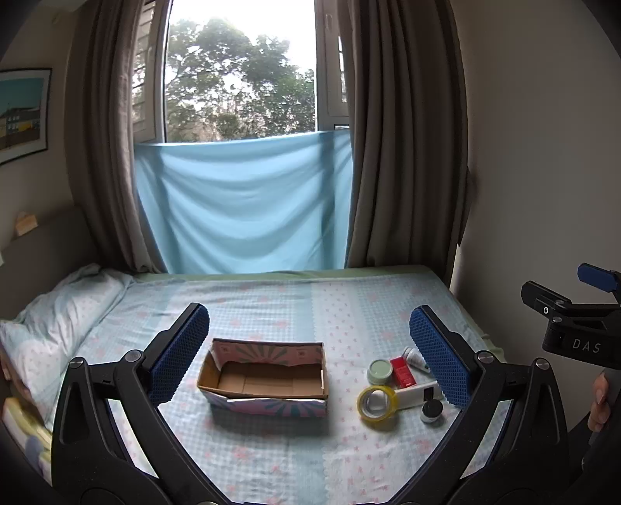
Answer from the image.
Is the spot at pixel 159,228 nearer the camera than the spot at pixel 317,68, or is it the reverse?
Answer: Of the two, the spot at pixel 159,228 and the spot at pixel 317,68, the one nearest the camera is the spot at pixel 317,68.
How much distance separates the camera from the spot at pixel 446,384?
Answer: From the look of it, the spot at pixel 446,384 is 0.070 meters from the camera.
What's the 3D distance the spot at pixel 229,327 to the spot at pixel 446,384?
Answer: The spot at pixel 229,327 and the spot at pixel 446,384 sit about 0.566 meters from each other.
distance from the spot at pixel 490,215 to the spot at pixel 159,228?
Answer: distance from the spot at pixel 490,215 to the spot at pixel 159,228 is roughly 1.234 meters
